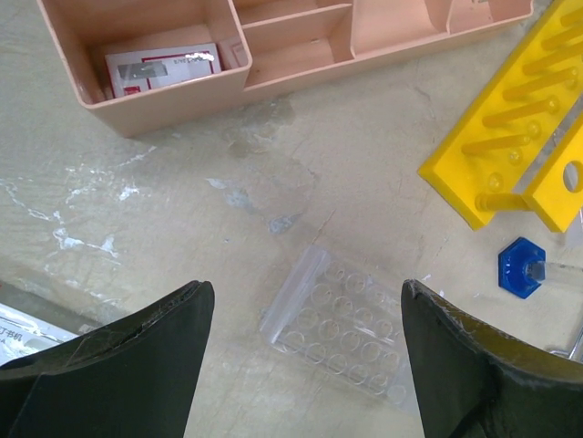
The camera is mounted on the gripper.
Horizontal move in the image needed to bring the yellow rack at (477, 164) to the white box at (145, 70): left.
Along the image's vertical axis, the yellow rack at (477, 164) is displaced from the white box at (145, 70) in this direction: down.
